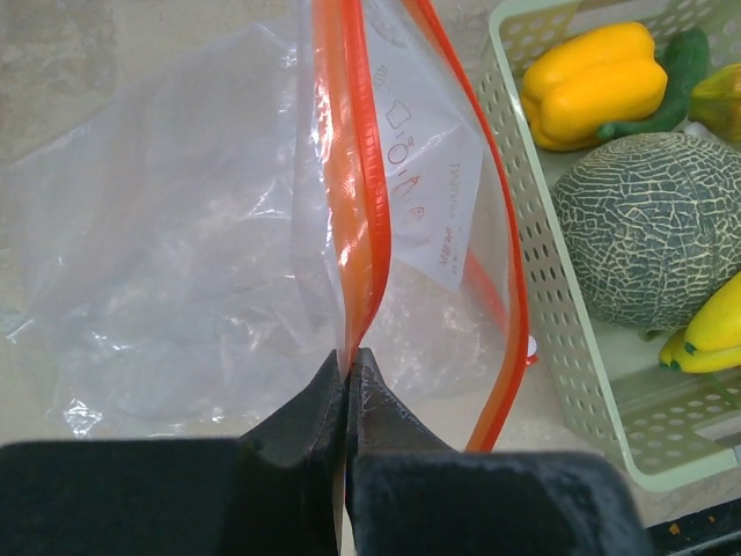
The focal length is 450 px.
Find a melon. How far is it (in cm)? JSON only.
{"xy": [650, 205], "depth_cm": 22.6}
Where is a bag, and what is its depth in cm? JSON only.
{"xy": [206, 234], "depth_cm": 31.8}
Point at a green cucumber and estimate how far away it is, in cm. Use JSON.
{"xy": [683, 60], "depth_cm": 32.5}
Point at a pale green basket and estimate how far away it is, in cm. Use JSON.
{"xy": [665, 425], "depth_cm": 29.7}
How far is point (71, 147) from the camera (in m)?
0.32
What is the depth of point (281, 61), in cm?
33.3
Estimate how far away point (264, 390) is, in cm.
31.2
